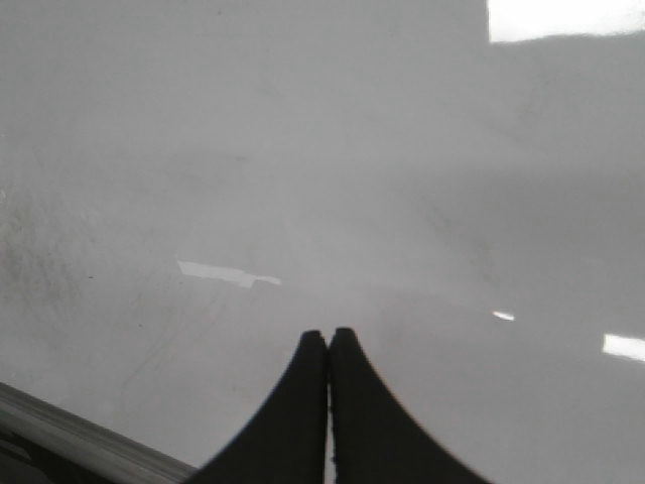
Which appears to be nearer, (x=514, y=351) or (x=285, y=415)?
(x=285, y=415)

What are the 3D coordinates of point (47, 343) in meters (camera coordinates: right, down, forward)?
(-0.150, 0.060, 0.269)

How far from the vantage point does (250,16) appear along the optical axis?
9.07 inches

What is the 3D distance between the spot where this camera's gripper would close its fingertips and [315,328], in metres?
0.089

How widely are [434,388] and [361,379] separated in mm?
107

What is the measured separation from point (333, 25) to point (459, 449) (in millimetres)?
176

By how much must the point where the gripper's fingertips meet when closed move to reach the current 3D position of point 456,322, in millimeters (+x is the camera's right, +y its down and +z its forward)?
(47, 2, 65)

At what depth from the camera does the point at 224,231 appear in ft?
0.747

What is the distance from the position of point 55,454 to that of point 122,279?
0.094 m

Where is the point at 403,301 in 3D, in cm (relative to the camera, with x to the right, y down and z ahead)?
(3.0, 2.7, 19.1)

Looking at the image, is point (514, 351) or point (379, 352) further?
point (379, 352)

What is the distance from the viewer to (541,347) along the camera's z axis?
0.170m

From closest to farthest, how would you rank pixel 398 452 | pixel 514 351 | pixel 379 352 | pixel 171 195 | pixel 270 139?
pixel 398 452 → pixel 514 351 → pixel 379 352 → pixel 270 139 → pixel 171 195

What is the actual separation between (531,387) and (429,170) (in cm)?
8.5

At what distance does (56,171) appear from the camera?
0.276m

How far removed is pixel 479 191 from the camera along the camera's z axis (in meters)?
0.182

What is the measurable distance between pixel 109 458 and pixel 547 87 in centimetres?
25.1

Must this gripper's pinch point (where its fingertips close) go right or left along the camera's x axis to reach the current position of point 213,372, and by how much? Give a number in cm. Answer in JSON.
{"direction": "left", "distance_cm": 5.2}

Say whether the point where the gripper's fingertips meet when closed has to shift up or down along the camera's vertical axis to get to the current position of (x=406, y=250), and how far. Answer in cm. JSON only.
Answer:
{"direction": "up", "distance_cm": 2.4}

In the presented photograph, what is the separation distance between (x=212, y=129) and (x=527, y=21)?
0.462 feet

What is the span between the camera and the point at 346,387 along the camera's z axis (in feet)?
0.281

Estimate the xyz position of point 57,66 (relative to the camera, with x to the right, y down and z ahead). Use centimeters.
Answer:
(-15.2, -9.4, 28.2)

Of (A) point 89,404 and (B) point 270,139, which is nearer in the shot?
(B) point 270,139

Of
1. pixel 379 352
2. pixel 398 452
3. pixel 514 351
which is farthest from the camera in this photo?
pixel 379 352

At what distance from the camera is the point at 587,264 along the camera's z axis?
0.167m

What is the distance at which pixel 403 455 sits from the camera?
0.066 m

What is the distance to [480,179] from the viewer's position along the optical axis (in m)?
0.183
